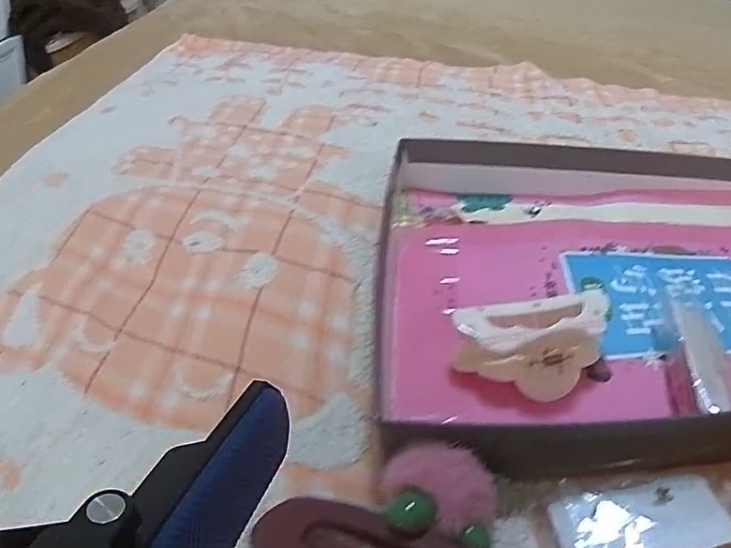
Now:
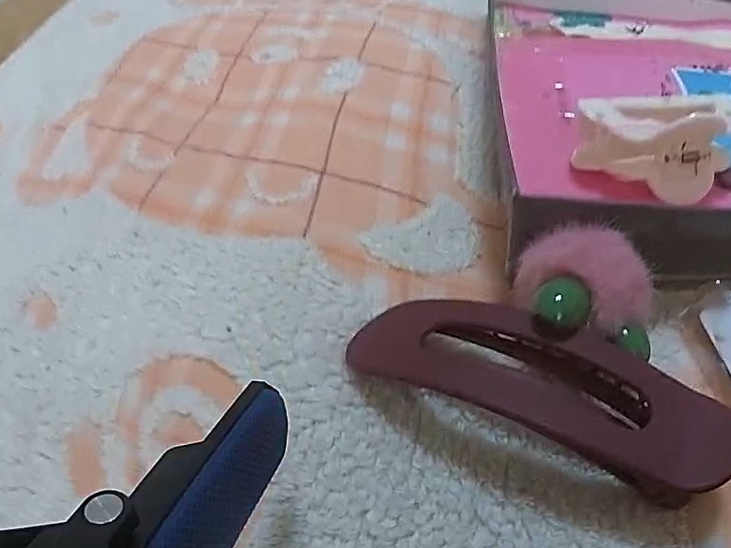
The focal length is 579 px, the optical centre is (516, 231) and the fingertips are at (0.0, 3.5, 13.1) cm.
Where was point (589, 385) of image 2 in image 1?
out of view
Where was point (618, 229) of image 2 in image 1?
[464, 447]
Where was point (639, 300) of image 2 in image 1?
[480, 507]
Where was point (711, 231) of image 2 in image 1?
[564, 435]
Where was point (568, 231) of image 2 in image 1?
[420, 450]
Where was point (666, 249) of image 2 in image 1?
[523, 450]
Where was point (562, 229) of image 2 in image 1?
[417, 448]
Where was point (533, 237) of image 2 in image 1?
[396, 450]
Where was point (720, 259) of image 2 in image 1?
[573, 456]
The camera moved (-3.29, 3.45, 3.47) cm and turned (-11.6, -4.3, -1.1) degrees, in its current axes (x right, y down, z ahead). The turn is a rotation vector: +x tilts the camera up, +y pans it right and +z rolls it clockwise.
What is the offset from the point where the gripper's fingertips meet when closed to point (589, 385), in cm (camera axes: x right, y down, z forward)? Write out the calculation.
Match in image 1: out of view, so can't triangulate
Depth ≈ 14.0 cm
Right of the camera = (x − centre x) × depth ÷ focal length = (589 − 516) × 14.0 ÷ 579 = 1.8 cm
Down from the camera = (y − centre y) × depth ÷ focal length = (385 − 231) × 14.0 ÷ 579 = 3.7 cm
Offset = (right, down, depth) − fingertips = (1.8, 3.7, 14.0) − (0.0, 3.5, 13.1) = (1.8, 0.2, 0.9) cm
Would the fingertips close on that exact spot? maybe
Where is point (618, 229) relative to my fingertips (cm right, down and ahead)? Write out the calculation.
Match in image 1: (464, 447)
Lens distortion: small
Corrected for the turn = (464, 447) rotated by (11.6, 4.3, 1.1) degrees = (506, 320)
Shift in x = 506 − 618 = -112 px
Pixels from centre = 506 − 516 = -10 px
Depth = (focal length × move right − pixels from centre × move ahead) ÷ shift = (579 × (-3.29) − (-10) × 3.47) ÷ (-112) = (-1904.91 − (-34.7)) ÷ (-112) = -1870.21 ÷ (-112) = 16.7 cm
Right of the camera = (x − centre x) × depth ÷ focal length = (618 − 516) × 16.7 ÷ 579 = 2.9 cm
Down from the camera = (y − centre y) × depth ÷ focal length = (229 − 231) × 16.7 ÷ 579 = -0.1 cm
Offset = (right, down, depth) − fingertips = (2.9, -0.1, 16.7) − (0.0, 3.5, 13.1) = (2.9, -3.6, 3.6) cm
Would the fingertips close on that exact spot? no
